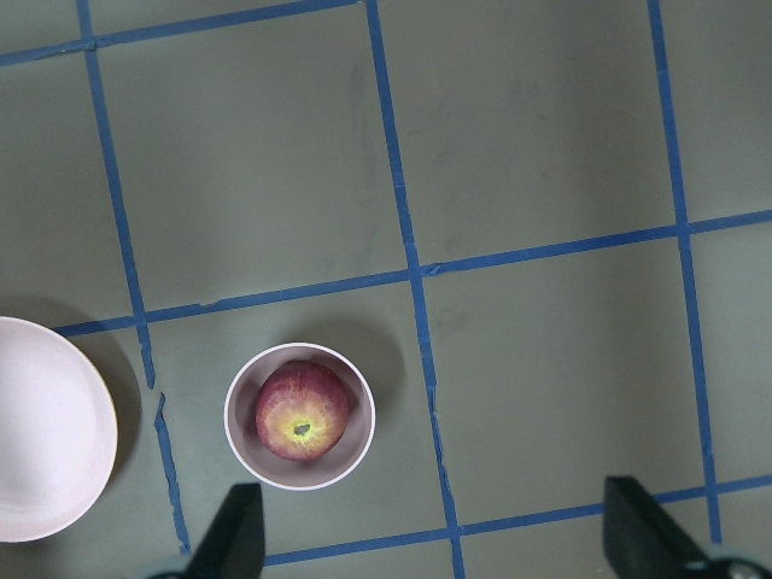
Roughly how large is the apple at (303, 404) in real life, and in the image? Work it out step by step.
Real span ≈ 7.9 cm
Edge pixels: (292, 460), (312, 362)
Span in pixels = √((312 - 292)² + (460 - 362)²) = 100 px
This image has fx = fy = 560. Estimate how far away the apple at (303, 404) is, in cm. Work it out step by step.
Depth = focal length × real span / span in pixels = 560 × 7.9 / 100 = 44.2 cm
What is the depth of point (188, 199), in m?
0.484
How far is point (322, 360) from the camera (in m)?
0.487
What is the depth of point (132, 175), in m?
0.482
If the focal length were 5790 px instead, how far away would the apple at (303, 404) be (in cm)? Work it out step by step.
Depth = focal length × real span / span in pixels = 5790 × 7.9 / 100 = 457.4 cm
